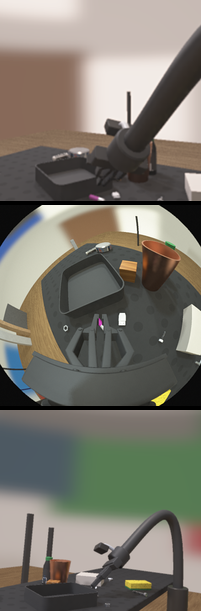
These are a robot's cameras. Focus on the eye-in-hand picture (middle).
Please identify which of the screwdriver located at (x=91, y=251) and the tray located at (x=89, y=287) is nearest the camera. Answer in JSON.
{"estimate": "tray"}

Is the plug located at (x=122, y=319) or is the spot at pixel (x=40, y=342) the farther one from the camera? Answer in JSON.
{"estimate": "spot at pixel (x=40, y=342)"}

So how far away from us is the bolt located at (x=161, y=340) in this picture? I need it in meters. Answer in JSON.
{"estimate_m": 0.103}

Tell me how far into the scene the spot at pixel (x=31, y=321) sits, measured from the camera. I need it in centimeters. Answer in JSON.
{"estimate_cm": 150.3}

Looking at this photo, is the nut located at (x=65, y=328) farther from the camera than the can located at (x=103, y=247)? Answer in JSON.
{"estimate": false}

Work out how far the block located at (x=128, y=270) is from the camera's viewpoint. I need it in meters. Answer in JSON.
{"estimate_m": 0.157}

